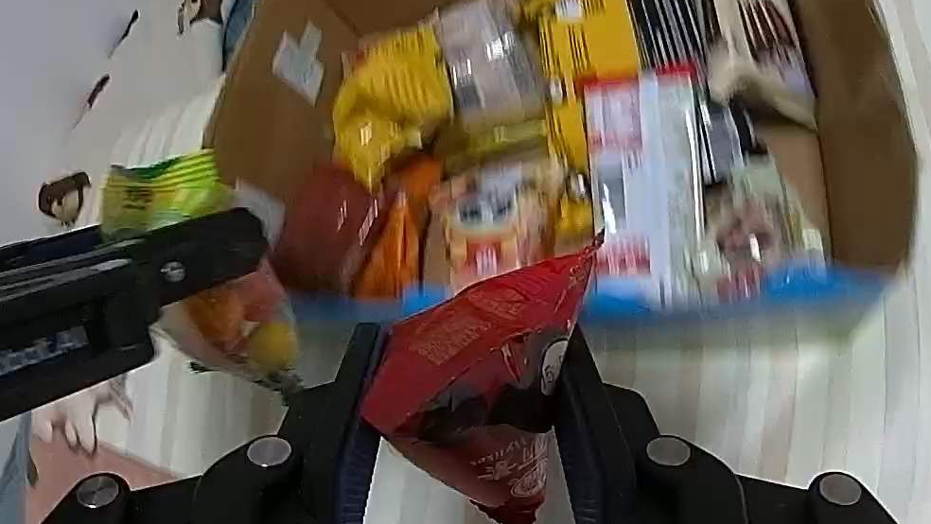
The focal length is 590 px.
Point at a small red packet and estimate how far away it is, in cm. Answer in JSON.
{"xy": [462, 391], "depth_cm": 9.0}
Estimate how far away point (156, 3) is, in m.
1.275
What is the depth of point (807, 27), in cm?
29.3
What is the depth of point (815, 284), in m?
0.169
